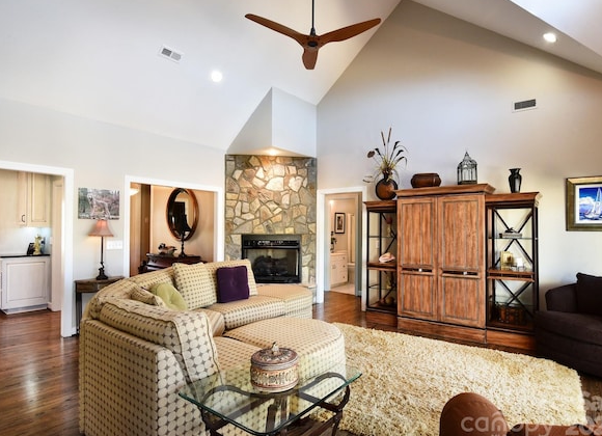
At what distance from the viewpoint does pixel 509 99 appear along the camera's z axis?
462cm

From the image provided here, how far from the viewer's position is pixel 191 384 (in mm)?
1854

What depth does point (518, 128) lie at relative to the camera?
454 cm

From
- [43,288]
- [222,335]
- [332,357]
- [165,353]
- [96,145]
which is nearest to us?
[165,353]

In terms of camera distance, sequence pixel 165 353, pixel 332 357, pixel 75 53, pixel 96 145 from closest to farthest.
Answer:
1. pixel 165 353
2. pixel 332 357
3. pixel 75 53
4. pixel 96 145

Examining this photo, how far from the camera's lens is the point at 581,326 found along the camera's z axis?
326 centimetres

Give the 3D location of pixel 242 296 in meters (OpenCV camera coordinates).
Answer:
(-0.70, 0.94, 4.21)

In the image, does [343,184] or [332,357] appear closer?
[332,357]

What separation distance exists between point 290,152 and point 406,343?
3.70 m

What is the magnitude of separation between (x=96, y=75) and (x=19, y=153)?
125 centimetres

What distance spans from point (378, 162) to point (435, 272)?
2.18 m

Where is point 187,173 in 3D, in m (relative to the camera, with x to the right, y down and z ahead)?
(-1.88, -0.74, 5.84)

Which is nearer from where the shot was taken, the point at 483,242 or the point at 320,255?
the point at 483,242

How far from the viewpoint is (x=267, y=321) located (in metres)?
3.27

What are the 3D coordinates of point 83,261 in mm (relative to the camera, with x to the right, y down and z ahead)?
(-2863, 566, 4708)

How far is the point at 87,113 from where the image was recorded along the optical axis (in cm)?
463

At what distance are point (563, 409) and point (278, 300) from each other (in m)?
2.84

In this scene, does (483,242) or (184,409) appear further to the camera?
(483,242)

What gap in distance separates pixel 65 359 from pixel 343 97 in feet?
18.2

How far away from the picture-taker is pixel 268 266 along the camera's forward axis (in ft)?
22.3

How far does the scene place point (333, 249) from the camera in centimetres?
903

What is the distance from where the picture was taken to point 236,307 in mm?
3829

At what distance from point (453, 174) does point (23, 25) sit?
542cm
